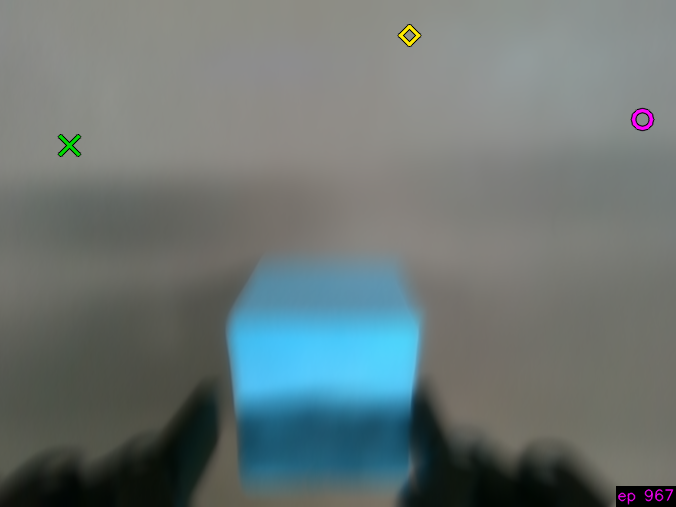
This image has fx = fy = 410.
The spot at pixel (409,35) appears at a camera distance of 15.6 cm.
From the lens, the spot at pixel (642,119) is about 16.5 cm away.
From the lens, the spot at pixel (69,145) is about 16.3 cm away.
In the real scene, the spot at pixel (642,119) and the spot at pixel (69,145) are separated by 23.3 cm, point to point.
